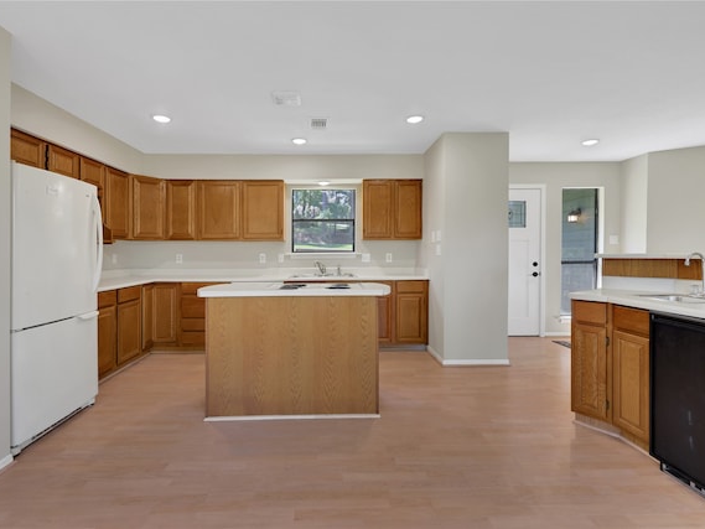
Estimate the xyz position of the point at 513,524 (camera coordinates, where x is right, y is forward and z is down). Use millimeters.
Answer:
(718, 1815, 1162)

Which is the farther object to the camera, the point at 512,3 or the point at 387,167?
the point at 387,167

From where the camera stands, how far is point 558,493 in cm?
206

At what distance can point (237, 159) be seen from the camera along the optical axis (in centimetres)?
519

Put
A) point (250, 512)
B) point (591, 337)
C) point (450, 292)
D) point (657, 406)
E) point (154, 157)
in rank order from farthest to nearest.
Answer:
point (154, 157)
point (450, 292)
point (591, 337)
point (657, 406)
point (250, 512)

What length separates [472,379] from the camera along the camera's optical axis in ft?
12.7

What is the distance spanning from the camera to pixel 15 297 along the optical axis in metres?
2.30

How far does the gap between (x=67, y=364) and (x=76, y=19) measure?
2189 mm

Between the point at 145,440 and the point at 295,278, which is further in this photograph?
the point at 295,278

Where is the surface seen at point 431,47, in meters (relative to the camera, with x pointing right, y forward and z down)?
(0.49, 2.52, -1.35)

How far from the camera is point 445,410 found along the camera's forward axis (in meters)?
3.12

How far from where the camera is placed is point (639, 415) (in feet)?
8.11

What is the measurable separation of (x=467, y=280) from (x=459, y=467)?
236 centimetres

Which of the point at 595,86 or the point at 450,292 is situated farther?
the point at 450,292

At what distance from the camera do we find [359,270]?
5.50m

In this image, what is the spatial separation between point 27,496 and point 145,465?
0.53 metres

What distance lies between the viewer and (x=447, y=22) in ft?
7.43

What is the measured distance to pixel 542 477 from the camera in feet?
7.22

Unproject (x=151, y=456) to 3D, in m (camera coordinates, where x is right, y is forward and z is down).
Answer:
(-1.20, 2.37, 1.15)

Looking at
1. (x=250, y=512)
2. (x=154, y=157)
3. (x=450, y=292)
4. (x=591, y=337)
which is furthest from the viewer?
(x=154, y=157)

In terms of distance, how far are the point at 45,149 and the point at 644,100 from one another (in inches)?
200

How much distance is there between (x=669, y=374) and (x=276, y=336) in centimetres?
240

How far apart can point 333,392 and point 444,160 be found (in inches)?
107
